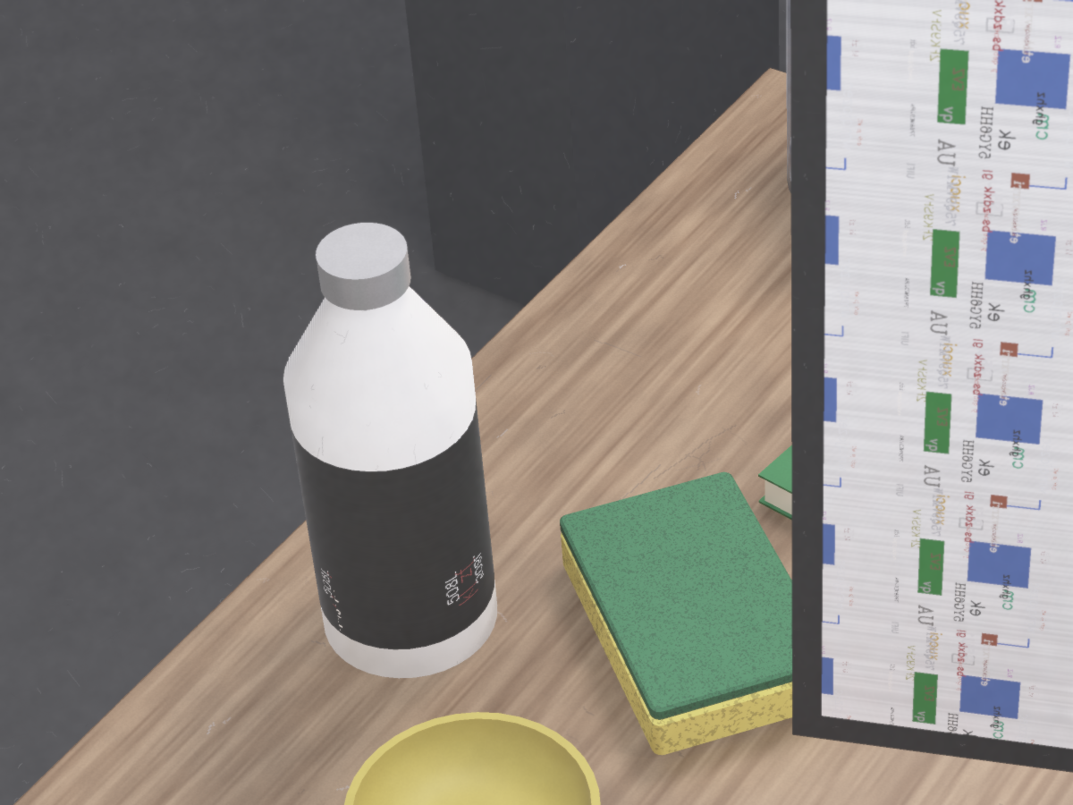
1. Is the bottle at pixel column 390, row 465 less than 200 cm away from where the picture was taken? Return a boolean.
true
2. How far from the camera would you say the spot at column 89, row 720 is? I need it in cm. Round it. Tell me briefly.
208 cm.
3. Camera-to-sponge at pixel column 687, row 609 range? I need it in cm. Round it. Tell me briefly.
Approximately 95 cm.
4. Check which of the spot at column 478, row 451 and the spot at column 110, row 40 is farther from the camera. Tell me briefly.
The spot at column 110, row 40 is deeper.
